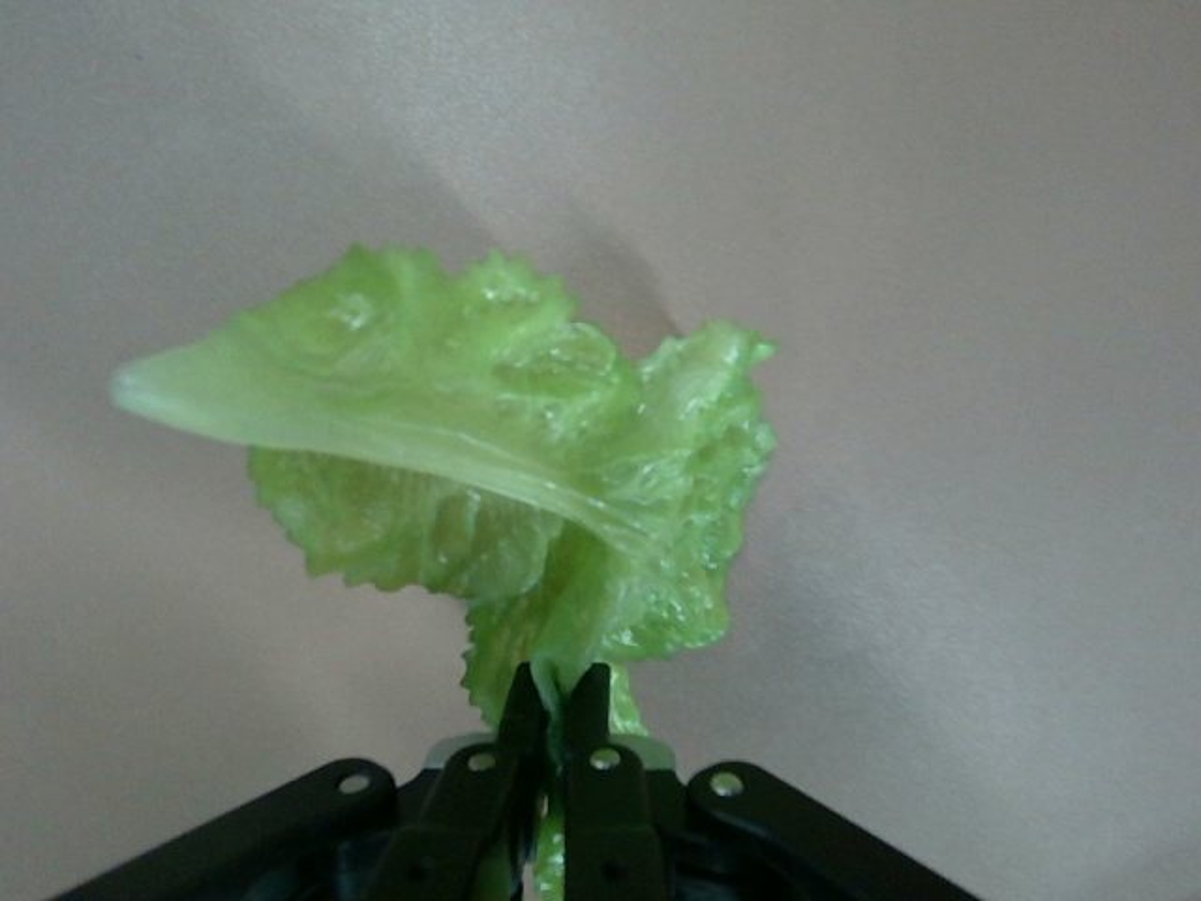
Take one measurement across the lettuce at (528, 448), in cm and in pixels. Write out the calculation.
Physical size ≈ 11.1 cm
Edges: (322, 275), (727, 615)
Size in pixels = √((727 − 322)² + (615 − 275)²) = 529 px
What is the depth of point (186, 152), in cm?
18.0
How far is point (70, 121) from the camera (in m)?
0.177
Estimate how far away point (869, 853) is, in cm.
9.5
